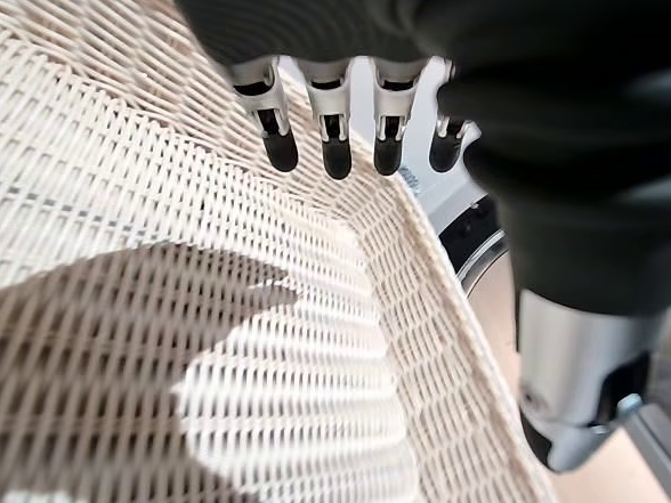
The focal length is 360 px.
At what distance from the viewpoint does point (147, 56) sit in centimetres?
19.7

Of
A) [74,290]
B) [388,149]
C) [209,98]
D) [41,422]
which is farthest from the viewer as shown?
[209,98]

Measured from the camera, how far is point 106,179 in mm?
166

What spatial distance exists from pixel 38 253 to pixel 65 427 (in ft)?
0.20

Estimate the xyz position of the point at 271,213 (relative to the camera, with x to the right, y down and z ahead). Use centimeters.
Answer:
(-4.3, -2.5, 24.2)

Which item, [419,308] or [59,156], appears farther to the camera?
[419,308]

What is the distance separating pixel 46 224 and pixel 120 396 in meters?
0.07

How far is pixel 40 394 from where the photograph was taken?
0.346ft

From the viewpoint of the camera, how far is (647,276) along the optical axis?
52 mm

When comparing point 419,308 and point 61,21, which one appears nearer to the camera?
point 61,21

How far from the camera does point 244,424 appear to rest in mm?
145

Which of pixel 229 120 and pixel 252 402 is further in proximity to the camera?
pixel 229 120

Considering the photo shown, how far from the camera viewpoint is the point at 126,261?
0.15 metres

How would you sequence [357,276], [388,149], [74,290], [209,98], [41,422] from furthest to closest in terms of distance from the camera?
[357,276] → [209,98] → [388,149] → [74,290] → [41,422]

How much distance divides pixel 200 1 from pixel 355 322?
7.91 inches

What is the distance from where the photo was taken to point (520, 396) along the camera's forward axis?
0.08 metres

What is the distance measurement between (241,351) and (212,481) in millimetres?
53

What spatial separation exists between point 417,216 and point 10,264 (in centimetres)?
25.1

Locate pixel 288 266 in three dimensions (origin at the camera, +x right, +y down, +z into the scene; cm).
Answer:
(-3.0, 1.0, 22.5)

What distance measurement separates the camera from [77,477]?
10.0 centimetres

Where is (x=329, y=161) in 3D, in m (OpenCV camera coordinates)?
(-0.003, -0.040, 0.159)

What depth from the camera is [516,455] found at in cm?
18.7

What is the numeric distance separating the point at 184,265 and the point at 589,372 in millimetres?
160
